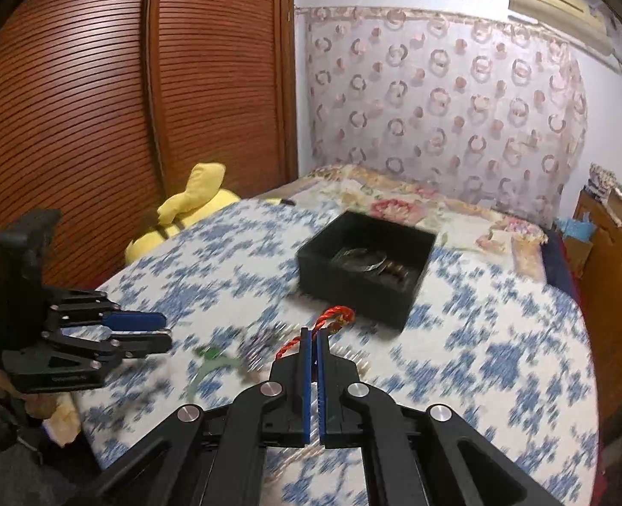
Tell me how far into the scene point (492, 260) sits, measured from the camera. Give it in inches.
about 32.6 inches

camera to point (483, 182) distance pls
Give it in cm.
about 167.7 centimetres

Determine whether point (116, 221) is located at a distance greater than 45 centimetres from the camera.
yes

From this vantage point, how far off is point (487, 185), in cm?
about 167.2 centimetres

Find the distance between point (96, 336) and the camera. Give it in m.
about 0.241 metres

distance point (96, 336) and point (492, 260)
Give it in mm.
about 1130 millimetres

